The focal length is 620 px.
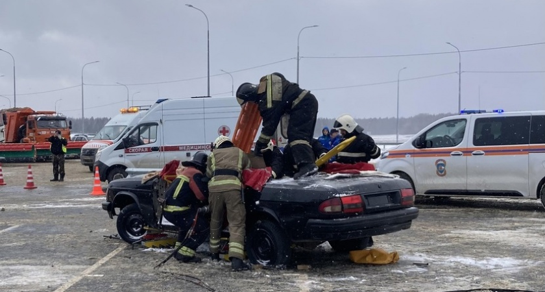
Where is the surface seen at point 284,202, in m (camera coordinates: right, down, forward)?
(0.13, 0.63, 6.93)

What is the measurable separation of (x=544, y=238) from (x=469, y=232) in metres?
1.10

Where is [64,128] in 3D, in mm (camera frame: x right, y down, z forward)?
(-12325, -1058, 36969)

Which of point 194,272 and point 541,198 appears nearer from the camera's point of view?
point 194,272

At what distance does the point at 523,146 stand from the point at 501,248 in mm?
4204

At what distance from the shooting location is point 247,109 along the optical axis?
27.6ft

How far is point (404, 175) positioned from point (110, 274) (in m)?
7.89

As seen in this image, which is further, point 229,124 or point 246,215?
point 229,124

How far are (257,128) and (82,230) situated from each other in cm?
408

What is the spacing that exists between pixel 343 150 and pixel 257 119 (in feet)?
4.21

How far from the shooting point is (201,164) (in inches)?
310

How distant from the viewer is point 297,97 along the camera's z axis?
785 cm

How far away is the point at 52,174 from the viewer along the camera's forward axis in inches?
1020

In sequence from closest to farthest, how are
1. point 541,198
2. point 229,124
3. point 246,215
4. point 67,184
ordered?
point 246,215 → point 541,198 → point 229,124 → point 67,184

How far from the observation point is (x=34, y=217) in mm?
12602

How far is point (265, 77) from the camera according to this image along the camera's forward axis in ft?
25.8

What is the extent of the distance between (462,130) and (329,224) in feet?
23.2

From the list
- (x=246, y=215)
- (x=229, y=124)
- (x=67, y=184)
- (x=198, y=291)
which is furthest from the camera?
(x=67, y=184)

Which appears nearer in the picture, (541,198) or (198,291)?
(198,291)

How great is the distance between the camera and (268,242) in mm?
7191

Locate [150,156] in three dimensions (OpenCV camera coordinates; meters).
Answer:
(-3.58, 0.31, 18.27)

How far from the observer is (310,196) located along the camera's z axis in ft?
22.1

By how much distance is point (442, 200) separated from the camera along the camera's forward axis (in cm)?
1466
